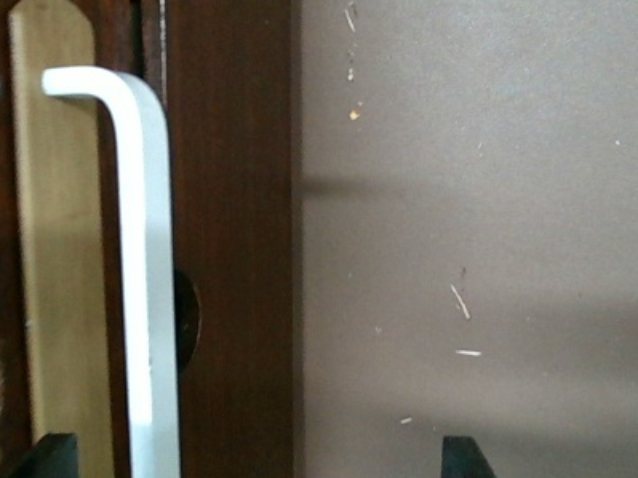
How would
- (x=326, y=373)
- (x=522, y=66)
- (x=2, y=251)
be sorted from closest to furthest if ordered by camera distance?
(x=2, y=251)
(x=522, y=66)
(x=326, y=373)

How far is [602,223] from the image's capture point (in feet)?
0.853

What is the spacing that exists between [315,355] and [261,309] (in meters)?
0.056

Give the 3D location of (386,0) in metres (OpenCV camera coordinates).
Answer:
(0.031, -0.109, 0.281)

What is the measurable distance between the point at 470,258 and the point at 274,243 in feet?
0.293

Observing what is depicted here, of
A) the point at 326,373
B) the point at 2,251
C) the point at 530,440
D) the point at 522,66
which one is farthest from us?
the point at 326,373

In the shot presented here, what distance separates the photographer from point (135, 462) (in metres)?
0.169

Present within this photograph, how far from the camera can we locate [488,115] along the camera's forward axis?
0.271 m

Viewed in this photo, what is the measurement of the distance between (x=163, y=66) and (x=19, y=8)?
0.055 m

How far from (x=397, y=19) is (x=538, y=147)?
8.5 cm

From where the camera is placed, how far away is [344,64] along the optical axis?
0.293 metres

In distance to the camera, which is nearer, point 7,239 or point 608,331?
point 7,239

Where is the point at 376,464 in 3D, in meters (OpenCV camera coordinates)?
(0.029, 0.112, 0.314)

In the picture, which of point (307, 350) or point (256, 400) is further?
point (307, 350)

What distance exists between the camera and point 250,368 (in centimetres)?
27.0

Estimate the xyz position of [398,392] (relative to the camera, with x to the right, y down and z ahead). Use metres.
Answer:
(0.039, 0.074, 0.305)

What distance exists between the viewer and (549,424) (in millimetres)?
279

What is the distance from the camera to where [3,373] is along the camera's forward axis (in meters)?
0.159

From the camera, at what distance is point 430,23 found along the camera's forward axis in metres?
0.275

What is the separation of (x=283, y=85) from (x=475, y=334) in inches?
5.70

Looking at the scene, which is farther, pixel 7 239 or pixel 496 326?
pixel 496 326

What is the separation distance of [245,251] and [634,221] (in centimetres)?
16.0

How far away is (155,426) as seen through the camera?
0.167m
